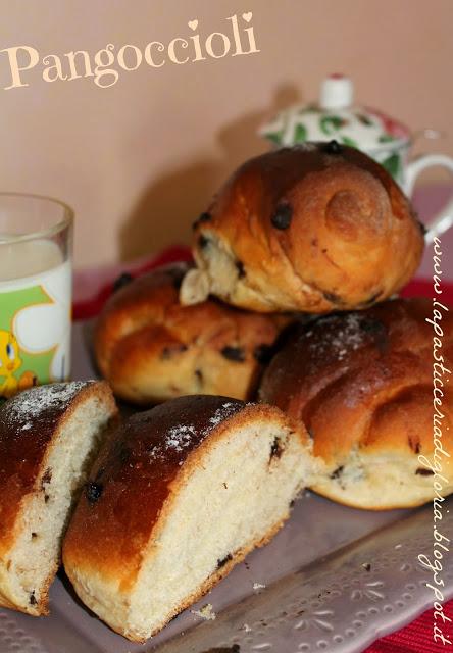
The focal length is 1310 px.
Which one is farther, camera-wise: the teapot lid or the sweet bread roll at <180, 505>?
teapot lid
How much does the teapot lid measure along its longest side? (Unit: centimeters)
7.2
Whats the length of the sweet bread roll at <180, 505>
(Unit: centimeters)
9.4
